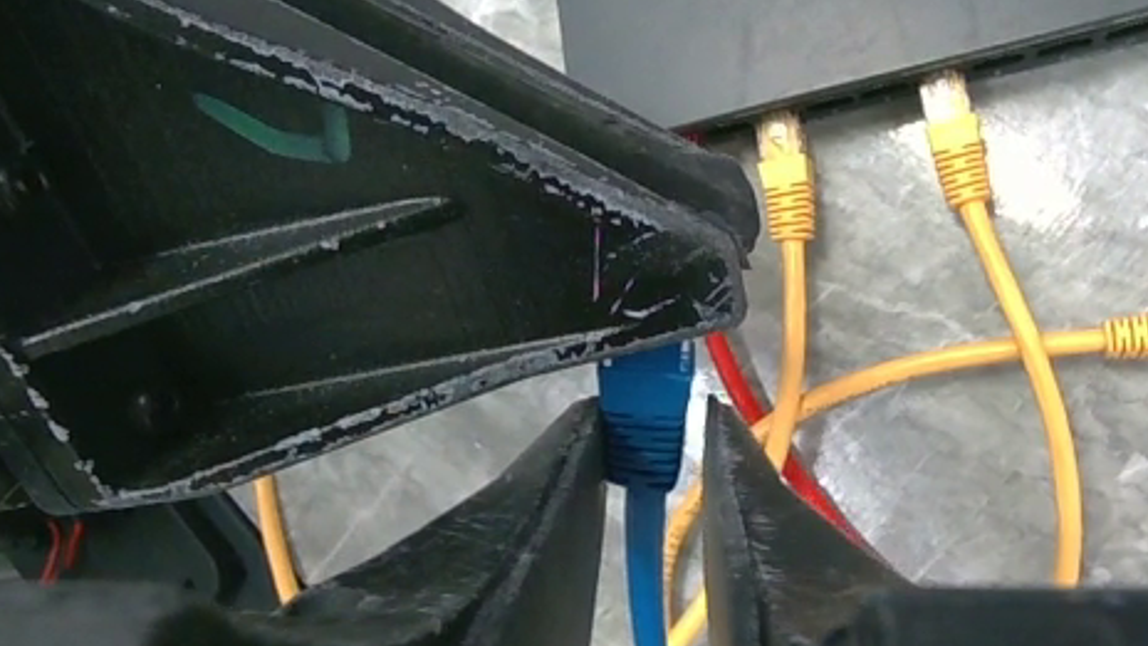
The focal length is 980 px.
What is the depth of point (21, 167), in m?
0.10
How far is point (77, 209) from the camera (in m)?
0.11
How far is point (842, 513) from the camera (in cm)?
26.4
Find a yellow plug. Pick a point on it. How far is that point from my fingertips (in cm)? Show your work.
Where the fingertips would meet: pixel (651, 427), depth ≈ 14.9 cm
Yellow plug: pixel (780, 139), depth ≈ 26.0 cm
Ahead = object depth − fingertip depth = 26.0 − 14.9 = 11.1 cm
Right of the fingertips ≈ 3.0 cm
Down from the fingertips ≈ -6.3 cm
Distance = √(ahead² + right² + down²) = √(11.1² + 3.0² + (-6.3)²) = 13.1 cm
